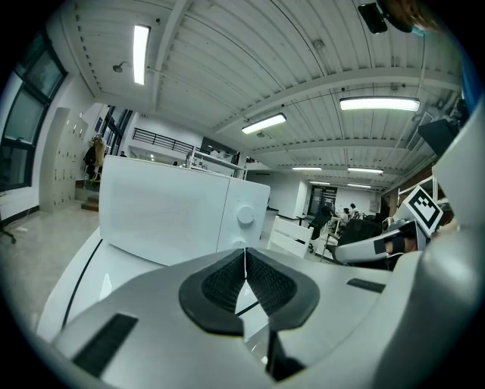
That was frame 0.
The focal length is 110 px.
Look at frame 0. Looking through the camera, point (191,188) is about 25.7 centimeters away.
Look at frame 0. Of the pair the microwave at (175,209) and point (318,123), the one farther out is point (318,123).
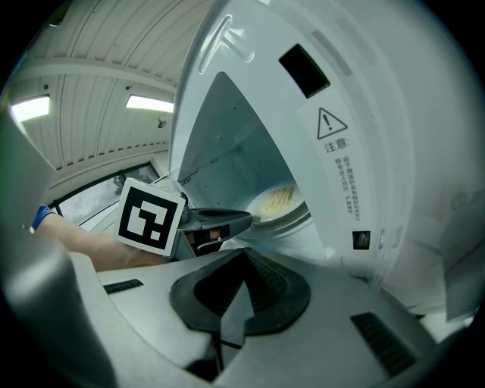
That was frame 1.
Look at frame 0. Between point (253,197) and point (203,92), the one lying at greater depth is point (203,92).
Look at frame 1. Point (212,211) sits 18.7 centimeters from the camera.
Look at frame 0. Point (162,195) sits 24.6 centimeters from the camera.
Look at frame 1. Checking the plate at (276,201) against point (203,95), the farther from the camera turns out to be the plate at (276,201).
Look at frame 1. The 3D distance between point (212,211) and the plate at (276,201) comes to 12.3 centimeters.
